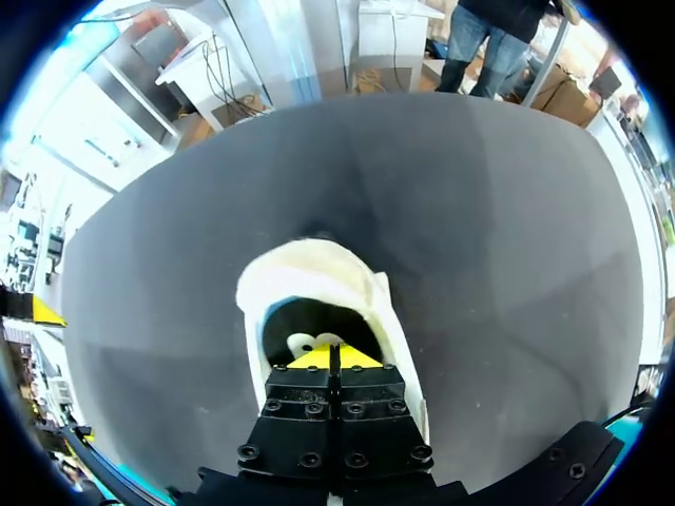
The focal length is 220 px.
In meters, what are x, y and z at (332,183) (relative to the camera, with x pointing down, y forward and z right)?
(-0.073, 0.211, -0.003)

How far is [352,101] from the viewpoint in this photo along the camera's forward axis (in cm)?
23.5

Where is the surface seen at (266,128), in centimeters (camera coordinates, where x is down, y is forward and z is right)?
(-16.6, 24.0, -8.9)

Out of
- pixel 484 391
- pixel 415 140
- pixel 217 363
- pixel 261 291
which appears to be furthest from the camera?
pixel 415 140

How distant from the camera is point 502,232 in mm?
181

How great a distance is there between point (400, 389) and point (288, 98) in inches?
26.08

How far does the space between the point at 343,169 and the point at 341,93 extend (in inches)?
20.22

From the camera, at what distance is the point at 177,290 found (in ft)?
0.680

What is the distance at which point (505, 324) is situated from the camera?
163mm

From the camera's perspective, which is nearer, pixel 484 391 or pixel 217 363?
pixel 484 391

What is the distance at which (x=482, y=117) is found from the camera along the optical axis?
21.4 cm

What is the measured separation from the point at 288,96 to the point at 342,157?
447 mm

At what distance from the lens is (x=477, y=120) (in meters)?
0.213

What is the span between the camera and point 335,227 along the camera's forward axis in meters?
0.201

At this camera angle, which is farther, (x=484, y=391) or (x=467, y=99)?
(x=467, y=99)

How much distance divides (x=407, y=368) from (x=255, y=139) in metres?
0.281

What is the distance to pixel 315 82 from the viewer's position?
0.435 meters

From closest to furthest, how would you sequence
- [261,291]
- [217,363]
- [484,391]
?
1. [261,291]
2. [484,391]
3. [217,363]

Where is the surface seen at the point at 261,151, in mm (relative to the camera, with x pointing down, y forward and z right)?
(-126, 232, -88)

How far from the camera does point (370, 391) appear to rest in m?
0.073

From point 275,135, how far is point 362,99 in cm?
12.1

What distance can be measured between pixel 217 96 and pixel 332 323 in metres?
1.088

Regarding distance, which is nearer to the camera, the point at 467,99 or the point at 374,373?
the point at 374,373
